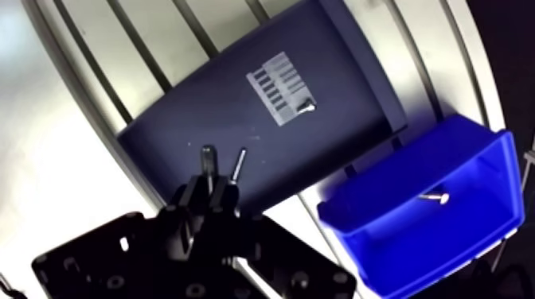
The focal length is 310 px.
The dark flat rectangular tray at pixel (342, 87) to the white printed label at pixel (279, 83), how far? Report lengths in millimeters. A rough figure will do. Write numbers in words.
fifty-two millimetres
Estimate how far from the lens the thin grey pin is. Report lengths in millimeters. A rough figure will do. Write numbers in words.
two hundred sixty-one millimetres
I'd like to know the distance between the thin grey pin at pixel (237, 165) and the tiny bright fastener at pixel (306, 106). Report lengths in millimeters. A rough figure will do. Write numbers in words.
seventy-seven millimetres
Estimate the physical length of the white printed label from the picture. Report lengths in millimeters. A rough figure will do. Write numbers in words.
fifty millimetres
For this image, determine the depth of the dark flat rectangular tray. Report lengths in millimeters. A rough figure will do. Write numbers in words.
two hundred thirty-seven millimetres
